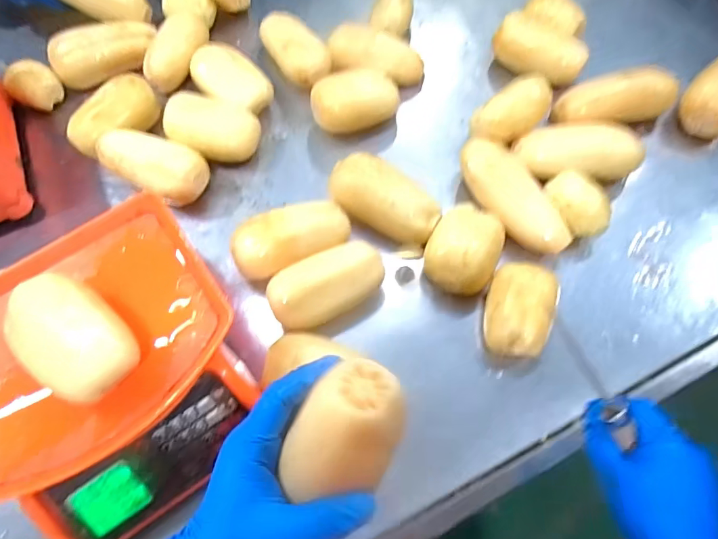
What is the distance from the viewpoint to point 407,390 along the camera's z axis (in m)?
0.575

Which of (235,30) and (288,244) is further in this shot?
(235,30)

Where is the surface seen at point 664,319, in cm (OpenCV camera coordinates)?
(36.3, 6.0, 55.3)

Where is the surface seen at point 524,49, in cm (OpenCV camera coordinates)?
(24.0, -31.9, 67.5)

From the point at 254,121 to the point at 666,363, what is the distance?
1.960 ft

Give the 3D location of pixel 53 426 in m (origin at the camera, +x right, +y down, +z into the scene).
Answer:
(-0.273, 0.140, 0.417)

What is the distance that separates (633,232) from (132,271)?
60.8 cm

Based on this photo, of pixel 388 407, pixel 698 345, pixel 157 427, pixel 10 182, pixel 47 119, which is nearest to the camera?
pixel 388 407

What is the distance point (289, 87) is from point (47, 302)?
475 millimetres

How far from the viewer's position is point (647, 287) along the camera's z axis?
57.2 cm

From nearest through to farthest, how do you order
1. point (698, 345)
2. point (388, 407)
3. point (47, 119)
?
1. point (388, 407)
2. point (698, 345)
3. point (47, 119)

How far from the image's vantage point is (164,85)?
692 mm

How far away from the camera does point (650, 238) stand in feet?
1.969

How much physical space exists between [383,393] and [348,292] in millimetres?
308

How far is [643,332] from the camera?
549 mm

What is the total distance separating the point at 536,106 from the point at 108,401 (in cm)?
60.0

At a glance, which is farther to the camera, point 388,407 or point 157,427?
point 157,427

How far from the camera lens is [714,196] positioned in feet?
2.080

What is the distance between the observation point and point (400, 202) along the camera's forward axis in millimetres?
571

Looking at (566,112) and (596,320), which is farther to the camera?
(566,112)

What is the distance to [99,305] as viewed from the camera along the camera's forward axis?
1.386 feet

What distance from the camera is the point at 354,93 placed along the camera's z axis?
0.659 m

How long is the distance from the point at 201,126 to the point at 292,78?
152 mm
